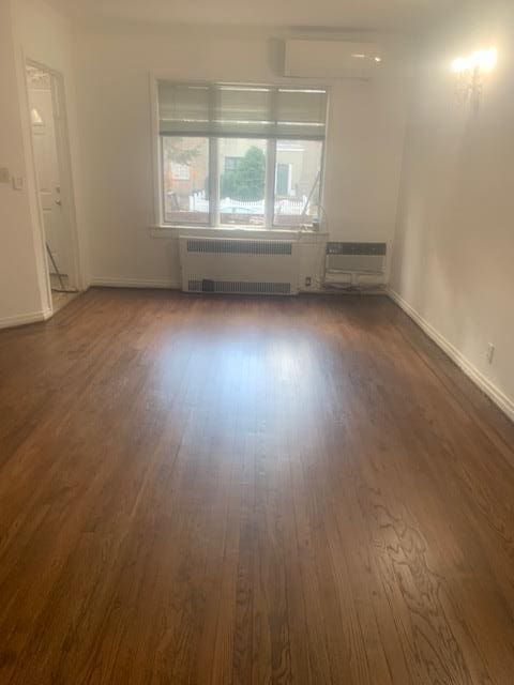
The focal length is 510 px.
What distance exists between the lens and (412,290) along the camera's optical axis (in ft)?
16.7

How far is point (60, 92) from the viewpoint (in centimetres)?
494

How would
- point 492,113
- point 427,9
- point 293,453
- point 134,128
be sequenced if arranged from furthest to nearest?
point 134,128, point 427,9, point 492,113, point 293,453

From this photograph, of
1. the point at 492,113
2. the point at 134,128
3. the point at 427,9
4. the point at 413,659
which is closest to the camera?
the point at 413,659

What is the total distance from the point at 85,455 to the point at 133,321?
90.6 inches

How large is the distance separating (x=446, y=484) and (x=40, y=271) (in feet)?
12.3

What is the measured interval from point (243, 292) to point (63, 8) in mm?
3097

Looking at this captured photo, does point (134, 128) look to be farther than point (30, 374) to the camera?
Yes

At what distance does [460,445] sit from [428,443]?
0.17 meters

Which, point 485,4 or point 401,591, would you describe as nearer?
point 401,591

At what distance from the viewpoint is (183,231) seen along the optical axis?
566cm

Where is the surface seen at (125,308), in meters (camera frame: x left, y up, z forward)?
(1.31, 0.34, 5.11)

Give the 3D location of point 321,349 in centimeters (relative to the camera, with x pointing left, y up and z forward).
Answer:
(-53, -6, 418)

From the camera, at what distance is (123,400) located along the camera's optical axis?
10.4ft

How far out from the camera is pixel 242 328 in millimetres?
4645

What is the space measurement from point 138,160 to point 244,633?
4941 mm

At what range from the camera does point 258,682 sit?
146 centimetres

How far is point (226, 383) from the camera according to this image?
11.3 ft

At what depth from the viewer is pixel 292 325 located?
476 cm

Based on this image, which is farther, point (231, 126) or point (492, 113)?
point (231, 126)

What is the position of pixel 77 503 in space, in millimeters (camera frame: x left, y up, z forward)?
(771, -693, 2195)

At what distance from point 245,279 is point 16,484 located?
12.3 ft

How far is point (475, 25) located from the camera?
374 centimetres
